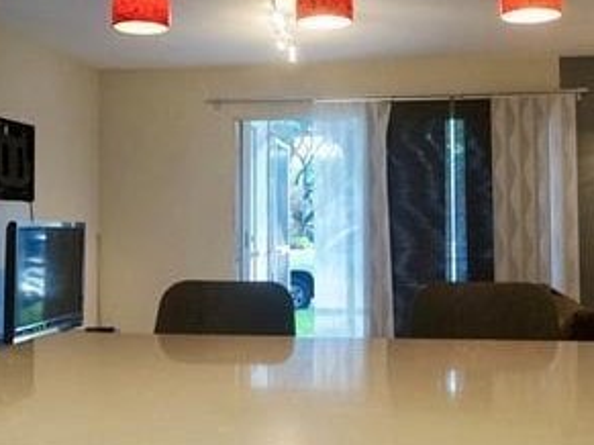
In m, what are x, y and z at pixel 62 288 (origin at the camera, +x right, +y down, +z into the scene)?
(-1.30, 0.37, 4.27)

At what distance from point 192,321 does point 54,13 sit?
103 inches

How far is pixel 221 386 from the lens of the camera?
1196 millimetres

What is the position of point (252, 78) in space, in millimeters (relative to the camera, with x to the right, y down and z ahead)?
(-323, -1042, 5472)

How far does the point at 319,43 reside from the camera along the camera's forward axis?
4.68 meters

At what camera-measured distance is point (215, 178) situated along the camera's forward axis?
5539mm

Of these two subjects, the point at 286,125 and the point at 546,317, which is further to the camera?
the point at 286,125

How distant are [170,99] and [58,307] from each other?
6.49ft

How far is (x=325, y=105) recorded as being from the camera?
534 centimetres

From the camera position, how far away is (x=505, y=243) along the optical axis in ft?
16.7

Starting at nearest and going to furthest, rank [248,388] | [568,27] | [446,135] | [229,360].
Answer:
1. [248,388]
2. [229,360]
3. [568,27]
4. [446,135]

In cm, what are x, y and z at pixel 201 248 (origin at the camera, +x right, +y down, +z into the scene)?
(-70, 18, 555)

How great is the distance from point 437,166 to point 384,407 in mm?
4326

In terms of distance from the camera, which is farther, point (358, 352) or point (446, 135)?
point (446, 135)

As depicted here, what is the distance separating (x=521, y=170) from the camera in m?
5.10

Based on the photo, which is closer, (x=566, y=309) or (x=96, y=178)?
(x=566, y=309)

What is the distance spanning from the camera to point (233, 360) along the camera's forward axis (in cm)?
145

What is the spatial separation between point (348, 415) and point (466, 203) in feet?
14.3

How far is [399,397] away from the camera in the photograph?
3.66 ft

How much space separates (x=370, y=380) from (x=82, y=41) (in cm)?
398

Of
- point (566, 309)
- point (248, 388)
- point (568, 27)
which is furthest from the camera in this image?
point (568, 27)

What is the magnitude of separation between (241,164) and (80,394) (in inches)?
174

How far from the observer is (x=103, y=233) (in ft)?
18.6
